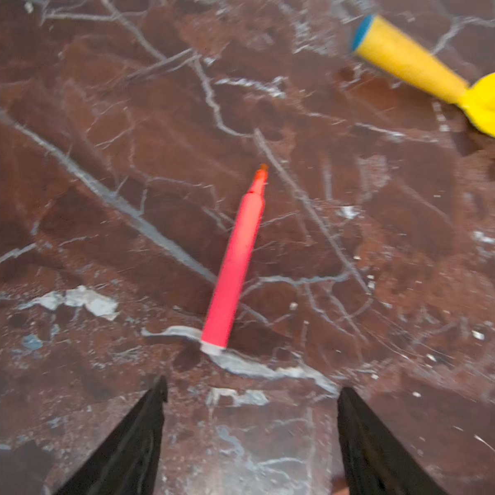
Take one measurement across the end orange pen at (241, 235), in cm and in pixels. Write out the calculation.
Real size ~ 12.6 cm
Edge pixels: (210, 354), (261, 165)
Size in the image = sqrt((261 - 210)**2 + (354 - 165)**2) = 196 px
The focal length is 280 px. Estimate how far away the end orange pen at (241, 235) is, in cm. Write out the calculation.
Depth = focal length * real size / size in the image = 280 * 12.6 / 196 = 18.0 cm
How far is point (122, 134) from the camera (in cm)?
19.7
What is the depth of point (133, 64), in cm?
21.1
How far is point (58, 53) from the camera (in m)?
0.205
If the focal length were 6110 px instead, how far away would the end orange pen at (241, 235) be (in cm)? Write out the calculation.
Depth = focal length * real size / size in the image = 6110 * 12.6 / 196 = 392.8 cm
